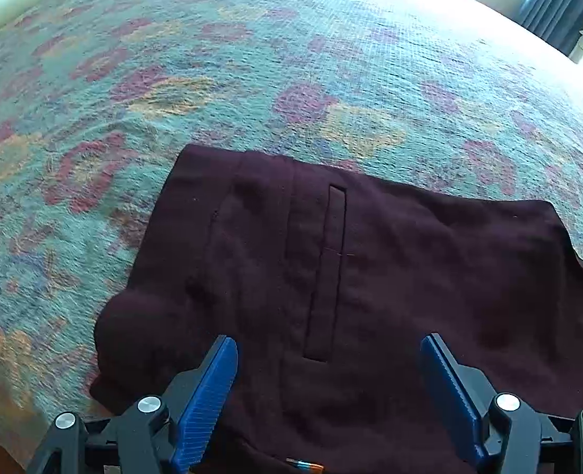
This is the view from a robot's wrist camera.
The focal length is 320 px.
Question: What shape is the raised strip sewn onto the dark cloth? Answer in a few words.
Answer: A long, narrow rectangle

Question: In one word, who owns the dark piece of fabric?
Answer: Unknown

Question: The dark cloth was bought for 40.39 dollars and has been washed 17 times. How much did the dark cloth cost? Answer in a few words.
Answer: 40.39 dollars

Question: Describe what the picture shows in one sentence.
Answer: A dark purplish-brown piece of fabric, possibly a garment, lies rumpled on a multicoloured patterned cloth, with the black and blue fingers of a gripper at the bottom edge.

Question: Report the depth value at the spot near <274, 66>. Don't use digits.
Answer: Three hundred eleven millimetres.

